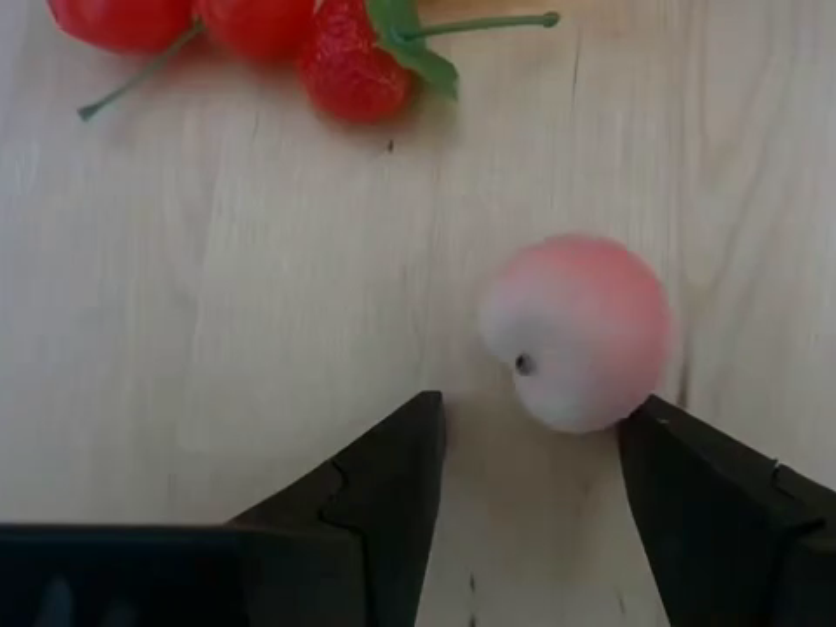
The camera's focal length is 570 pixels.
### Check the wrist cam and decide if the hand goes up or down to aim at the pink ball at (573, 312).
Direction: up.

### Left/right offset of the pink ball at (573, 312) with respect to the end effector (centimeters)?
0.7 centimetres to the right to line up with the pink ball at (573, 312).

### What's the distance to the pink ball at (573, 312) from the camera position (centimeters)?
Looks like 8.7 centimetres.

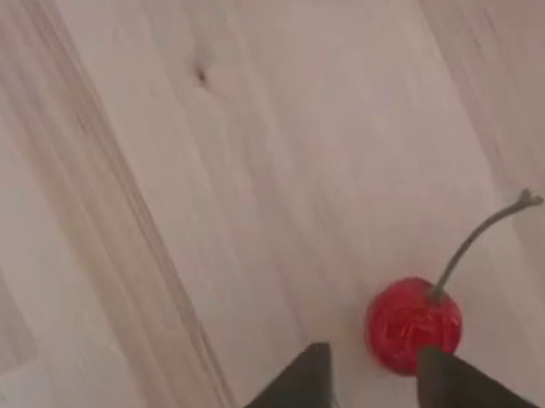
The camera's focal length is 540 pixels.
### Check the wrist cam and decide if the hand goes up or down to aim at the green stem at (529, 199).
Direction: up.

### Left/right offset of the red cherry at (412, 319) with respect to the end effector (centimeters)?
1.0 centimetres to the right to line up with the red cherry at (412, 319).

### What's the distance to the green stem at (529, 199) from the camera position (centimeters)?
Looks like 15.5 centimetres.

